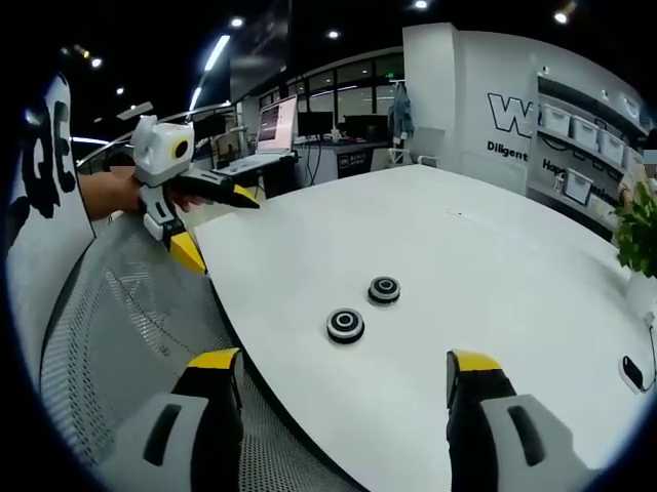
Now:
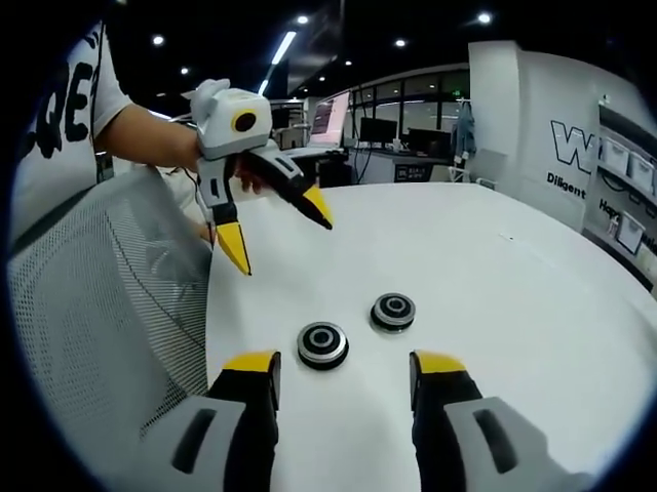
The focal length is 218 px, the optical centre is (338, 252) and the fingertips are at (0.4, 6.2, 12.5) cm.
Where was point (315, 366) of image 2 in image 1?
[344, 341]
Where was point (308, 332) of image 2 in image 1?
[334, 317]
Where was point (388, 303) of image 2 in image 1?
[380, 284]
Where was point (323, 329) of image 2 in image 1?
[345, 313]
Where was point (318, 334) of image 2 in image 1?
[342, 317]
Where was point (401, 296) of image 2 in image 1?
[389, 278]
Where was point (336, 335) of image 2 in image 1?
[355, 317]
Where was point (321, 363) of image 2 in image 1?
[346, 338]
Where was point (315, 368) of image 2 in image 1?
[344, 343]
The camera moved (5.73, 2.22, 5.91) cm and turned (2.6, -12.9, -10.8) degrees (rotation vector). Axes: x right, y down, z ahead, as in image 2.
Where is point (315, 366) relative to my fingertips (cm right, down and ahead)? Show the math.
Same point in image 1: (344, 341)
Lens distortion: small
Without the rotation = (344, 341) rotated by (-2.6, 12.9, 10.8) degrees = (376, 359)
Disparity in x = 376 - 315 = 61 px
Pixels from centre = 376 - 338 = 38 px
Depth = (focal length × move right - pixels from centre × move ahead) / disparity = (218 × 5.73 - 38 × 5.91) / 61 = (1249.14 - 224.58) / 61 = 1024.56 / 61 = 16.8 cm
Right of the camera ≈ -1.9 cm
Down from the camera ≈ 9.8 cm
From the fingertips = (right, down, depth) - fingertips = (-1.9, 9.8, 16.8) - (0.4, 6.2, 12.5) = (-2.3, 3.6, 4.3) cm
Would closing now pinch that exact spot? no
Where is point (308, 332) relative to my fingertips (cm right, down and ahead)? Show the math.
Same point in image 1: (334, 317)
Lens distortion: small
Without the rotation = (334, 317) rotated by (-2.6, 12.9, 10.8) degrees = (370, 332)
Disparity in x = 370 - 308 = 62 px
Pixels from centre = 370 - 338 = 32 px
Depth = (focal length × move right - pixels from centre × move ahead) / disparity = (218 × 5.73 - 32 × 5.91) / 62 = (1249.14 - 189.12) / 62 = 1060.02 / 62 = 17.1 cm
Right of the camera ≈ -2.5 cm
Down from the camera ≈ 6.7 cm
From the fingertips = (right, down, depth) - fingertips = (-2.5, 6.7, 17.1) - (0.4, 6.2, 12.5) = (-2.9, 0.5, 4.6) cm
Would closing now pinch that exact spot? no
